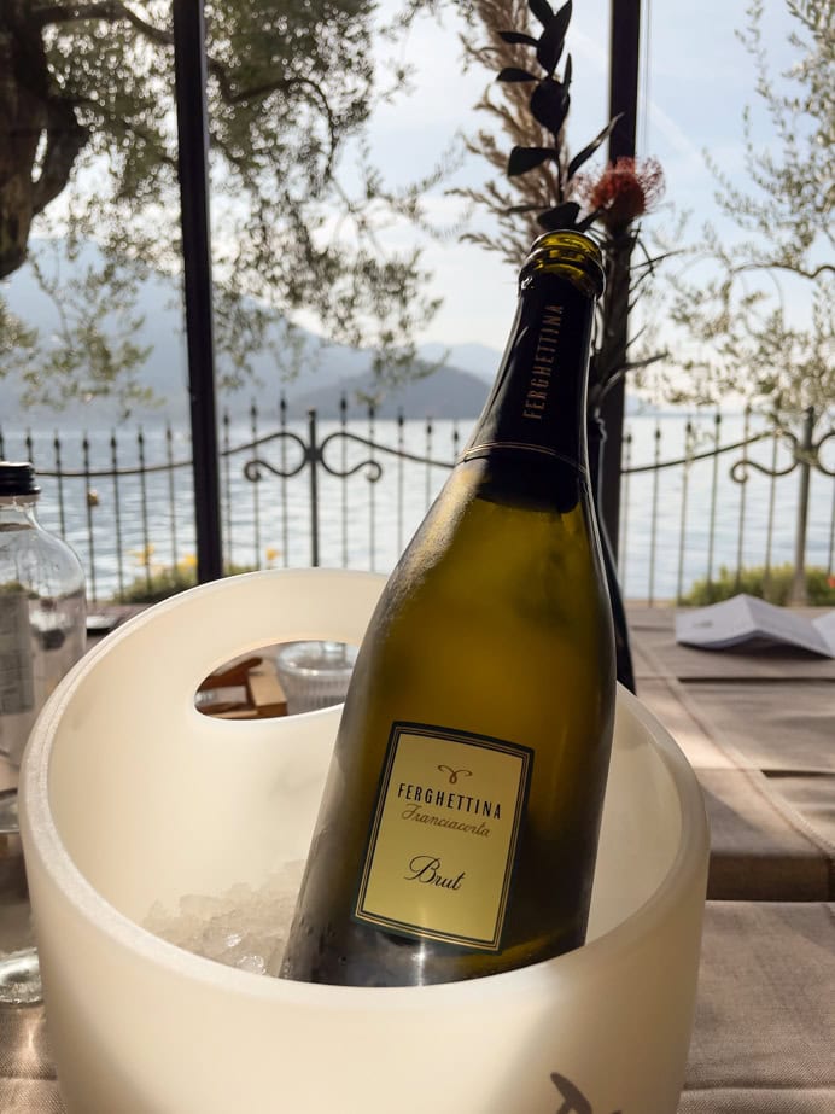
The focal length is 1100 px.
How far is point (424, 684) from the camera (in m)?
0.40
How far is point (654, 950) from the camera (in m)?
0.24
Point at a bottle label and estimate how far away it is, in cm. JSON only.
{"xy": [445, 837], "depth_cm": 31.6}
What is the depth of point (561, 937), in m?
0.34
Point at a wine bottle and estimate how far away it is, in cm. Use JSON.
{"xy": [480, 689], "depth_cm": 39.3}
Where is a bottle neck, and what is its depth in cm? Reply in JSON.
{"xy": [542, 379], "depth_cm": 38.9}
